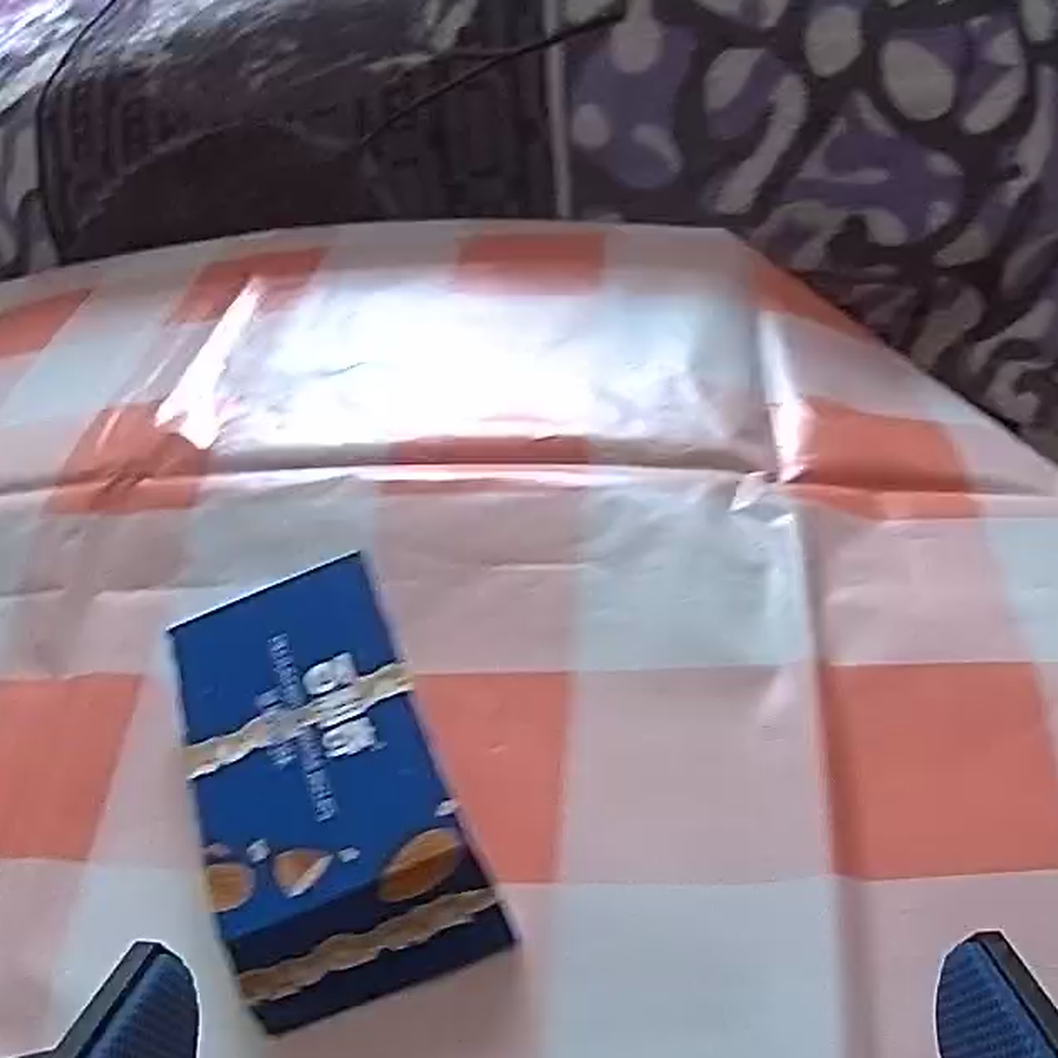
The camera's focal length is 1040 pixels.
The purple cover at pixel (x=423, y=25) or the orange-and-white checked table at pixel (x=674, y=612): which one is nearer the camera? orange-and-white checked table
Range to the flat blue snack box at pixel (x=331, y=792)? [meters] 0.210
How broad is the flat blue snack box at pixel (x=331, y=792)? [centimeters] 5.3
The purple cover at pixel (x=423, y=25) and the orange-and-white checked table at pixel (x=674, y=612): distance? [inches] 12.4
